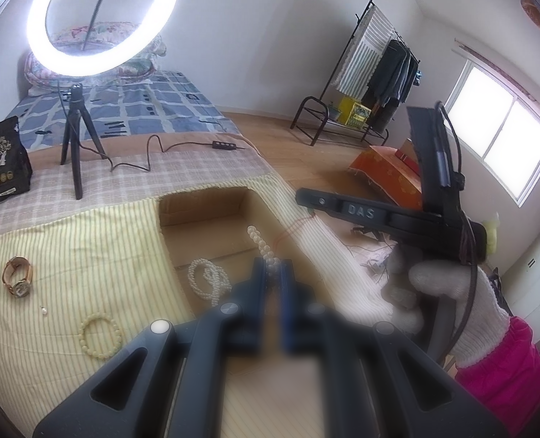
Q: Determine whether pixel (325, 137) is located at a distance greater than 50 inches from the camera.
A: yep
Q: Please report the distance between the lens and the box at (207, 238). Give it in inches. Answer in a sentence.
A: It's roughly 13.6 inches from the lens.
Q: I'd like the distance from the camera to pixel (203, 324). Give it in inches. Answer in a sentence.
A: I'd estimate 2.6 inches.
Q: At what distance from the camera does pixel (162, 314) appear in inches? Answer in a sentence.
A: It's about 9.4 inches away.
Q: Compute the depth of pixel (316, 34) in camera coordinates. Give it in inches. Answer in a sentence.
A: I'd say 57.8 inches.
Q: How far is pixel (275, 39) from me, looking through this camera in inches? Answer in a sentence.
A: It's 54.1 inches away.
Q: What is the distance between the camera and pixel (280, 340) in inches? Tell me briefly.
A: Somewhere near 10.5 inches.
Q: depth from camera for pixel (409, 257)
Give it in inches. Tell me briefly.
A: Estimated at 5.8 inches.
